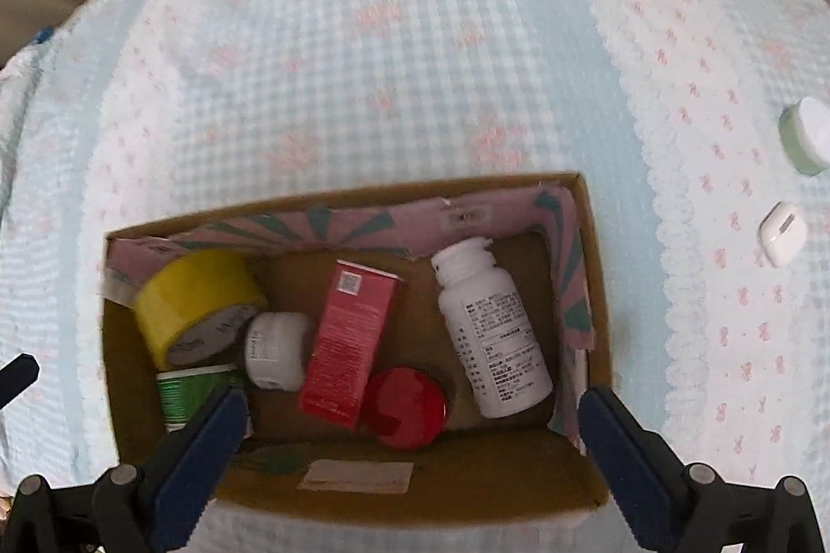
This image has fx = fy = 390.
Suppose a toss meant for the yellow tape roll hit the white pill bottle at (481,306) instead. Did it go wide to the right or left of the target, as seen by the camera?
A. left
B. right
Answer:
B. right
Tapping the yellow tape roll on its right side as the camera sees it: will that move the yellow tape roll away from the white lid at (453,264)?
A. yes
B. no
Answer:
A. yes
